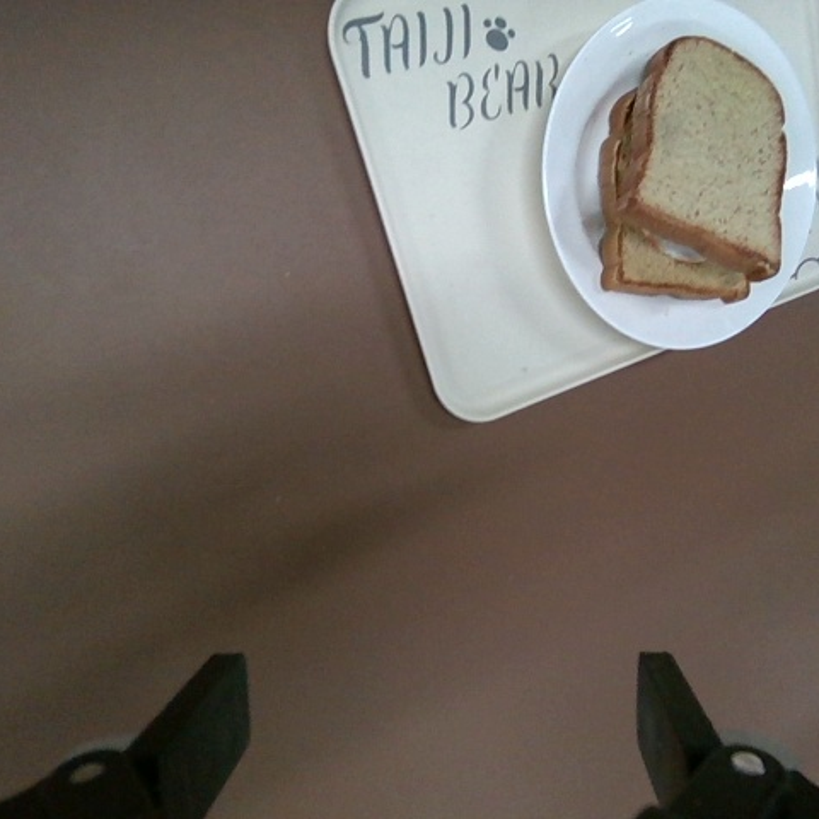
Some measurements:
### Compute the distance along the gripper's forward axis from the finger tips to the white plate at (608, 67). Measure in centimetres. Roughly is fine.
27 centimeters.

### Do the fingers need to come up or go down in the wrist cam's view to aim at the white plate at (608, 67)?
Up.

### Whether the white plate at (608, 67) is to the gripper's right. Yes or no?
Yes.

